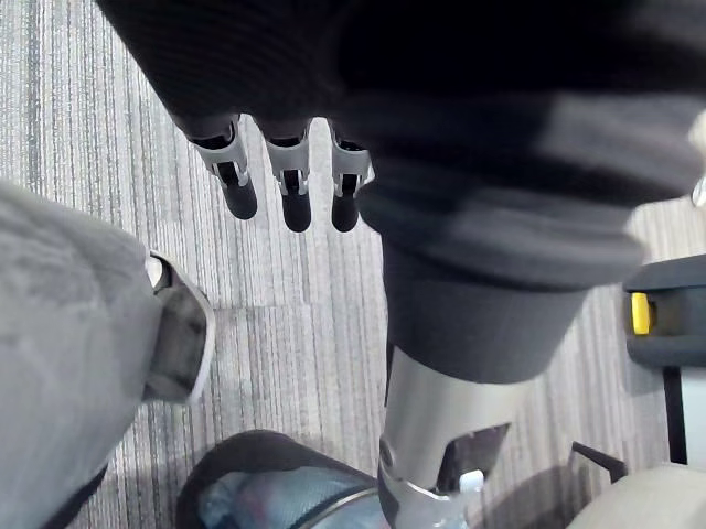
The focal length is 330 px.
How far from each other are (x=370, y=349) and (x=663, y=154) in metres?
0.496

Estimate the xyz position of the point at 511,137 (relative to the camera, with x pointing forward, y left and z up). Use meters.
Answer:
(0.048, -0.022, 0.020)

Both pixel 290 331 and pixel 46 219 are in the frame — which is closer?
pixel 46 219

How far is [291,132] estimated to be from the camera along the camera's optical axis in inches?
3.84

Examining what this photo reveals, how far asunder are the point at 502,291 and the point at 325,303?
1.454ft

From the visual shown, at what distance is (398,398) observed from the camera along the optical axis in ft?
0.270

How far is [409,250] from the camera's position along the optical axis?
0.064 metres

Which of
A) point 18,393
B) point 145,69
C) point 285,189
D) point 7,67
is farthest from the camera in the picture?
point 7,67

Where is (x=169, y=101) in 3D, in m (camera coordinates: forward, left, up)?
(0.081, 0.047, 0.042)

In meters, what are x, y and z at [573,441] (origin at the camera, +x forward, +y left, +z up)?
(0.796, -0.506, -0.398)

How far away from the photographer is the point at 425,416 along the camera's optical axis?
7.8 centimetres

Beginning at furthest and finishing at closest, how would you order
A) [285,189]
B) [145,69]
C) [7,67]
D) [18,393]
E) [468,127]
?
[7,67], [285,189], [18,393], [145,69], [468,127]

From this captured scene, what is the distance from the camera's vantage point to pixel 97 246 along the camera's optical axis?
0.148m

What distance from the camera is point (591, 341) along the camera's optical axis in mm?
871

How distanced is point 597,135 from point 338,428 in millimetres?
506

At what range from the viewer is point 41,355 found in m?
0.117

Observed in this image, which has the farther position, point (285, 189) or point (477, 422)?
point (285, 189)

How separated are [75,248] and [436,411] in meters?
0.154

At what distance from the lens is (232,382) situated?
1.379 ft

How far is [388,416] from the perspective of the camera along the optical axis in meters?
0.089

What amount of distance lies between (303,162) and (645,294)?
131.3 cm

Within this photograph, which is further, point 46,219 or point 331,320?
point 331,320

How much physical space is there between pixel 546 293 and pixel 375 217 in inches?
1.39
